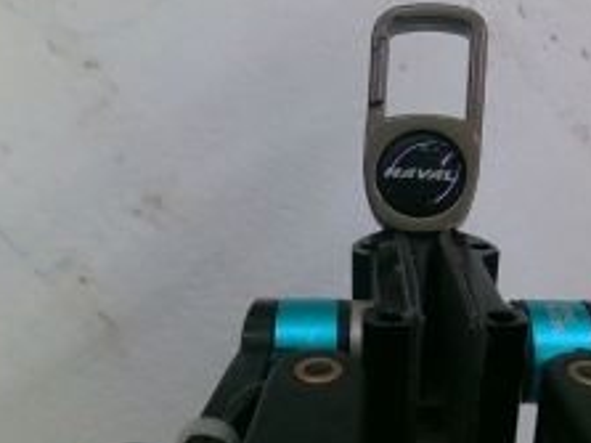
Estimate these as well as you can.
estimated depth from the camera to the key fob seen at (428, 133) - 4.7 in
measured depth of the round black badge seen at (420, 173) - 4.7 in
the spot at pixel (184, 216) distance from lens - 8.1 in
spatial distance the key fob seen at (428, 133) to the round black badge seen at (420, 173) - 0.3 in
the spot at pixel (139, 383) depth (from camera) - 7.7 in
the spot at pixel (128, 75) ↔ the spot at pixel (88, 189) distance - 1.7 in
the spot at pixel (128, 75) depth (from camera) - 8.4 in
